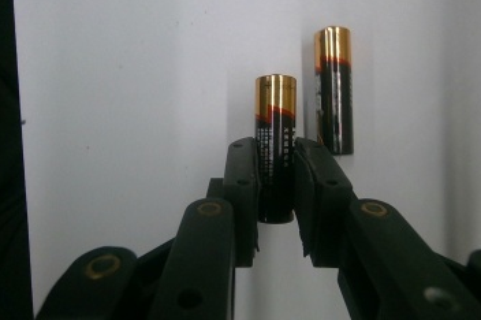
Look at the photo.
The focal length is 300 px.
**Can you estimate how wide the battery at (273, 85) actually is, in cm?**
It measures about 1.1 cm.

